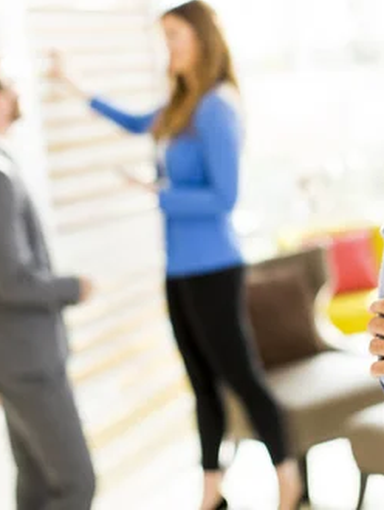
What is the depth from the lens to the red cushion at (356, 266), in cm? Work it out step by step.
Edges: (353, 230), (353, 293)
Real size parallel to the image plane ≈ 37.6 cm
Size in pixels = 293 − 230 = 63 px
Focal length ≈ 980 px
Depth = focal length × real size / size in pixels = 980 × 37.6 / 63 = 584.9 cm
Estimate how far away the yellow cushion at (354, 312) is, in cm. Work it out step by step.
Edges: (326, 312), (370, 312)
Real size parallel to the image plane ≈ 25.0 cm
Size in pixels = 370 − 326 = 44 px
Depth = focal length × real size / size in pixels = 980 × 25.0 / 44 = 556.8 cm
